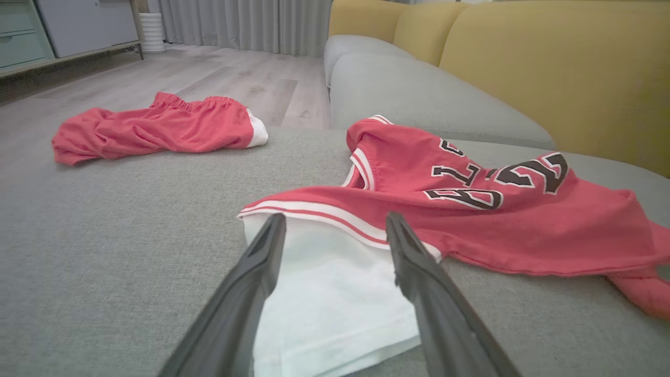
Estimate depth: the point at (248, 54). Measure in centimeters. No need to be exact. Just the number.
302
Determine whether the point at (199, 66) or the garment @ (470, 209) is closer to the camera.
garment @ (470, 209)
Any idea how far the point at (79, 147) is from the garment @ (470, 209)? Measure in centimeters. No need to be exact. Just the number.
42
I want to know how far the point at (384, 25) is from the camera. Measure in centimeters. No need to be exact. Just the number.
238
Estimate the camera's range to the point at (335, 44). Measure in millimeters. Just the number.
1887
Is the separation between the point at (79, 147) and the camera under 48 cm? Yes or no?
Yes
